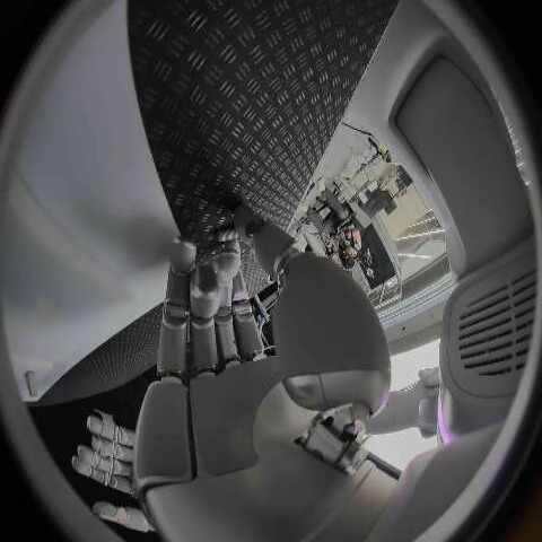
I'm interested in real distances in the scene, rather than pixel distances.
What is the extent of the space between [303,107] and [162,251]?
0.366 ft

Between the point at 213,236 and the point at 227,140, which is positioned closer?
the point at 227,140

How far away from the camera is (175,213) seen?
0.257 feet

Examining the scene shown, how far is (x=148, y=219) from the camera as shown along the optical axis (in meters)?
0.06

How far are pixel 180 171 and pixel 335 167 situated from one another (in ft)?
8.10

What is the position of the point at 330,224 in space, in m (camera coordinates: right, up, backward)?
(1.027, 0.604, -2.301)

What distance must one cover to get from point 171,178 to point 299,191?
12.9cm

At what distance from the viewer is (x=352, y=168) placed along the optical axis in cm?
208.4

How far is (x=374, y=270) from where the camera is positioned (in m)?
2.32

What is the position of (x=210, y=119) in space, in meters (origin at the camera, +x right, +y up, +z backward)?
(-0.024, 0.052, -0.050)

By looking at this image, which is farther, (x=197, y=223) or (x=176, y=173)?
(x=197, y=223)

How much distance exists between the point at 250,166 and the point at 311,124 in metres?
0.05

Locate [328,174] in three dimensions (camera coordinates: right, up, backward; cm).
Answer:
(91.3, 115.5, -199.8)

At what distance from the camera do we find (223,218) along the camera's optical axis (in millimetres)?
113

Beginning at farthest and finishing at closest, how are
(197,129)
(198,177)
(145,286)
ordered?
(145,286)
(198,177)
(197,129)

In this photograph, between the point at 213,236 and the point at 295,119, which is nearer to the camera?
the point at 295,119

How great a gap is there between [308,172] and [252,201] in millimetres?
62

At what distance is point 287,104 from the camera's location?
6.2 cm

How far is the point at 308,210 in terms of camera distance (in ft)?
7.84

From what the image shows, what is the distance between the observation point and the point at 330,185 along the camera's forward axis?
2279 millimetres

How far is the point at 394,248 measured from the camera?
2188 mm

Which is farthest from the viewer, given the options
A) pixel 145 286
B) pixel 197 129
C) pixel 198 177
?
pixel 145 286

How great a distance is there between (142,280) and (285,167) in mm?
126
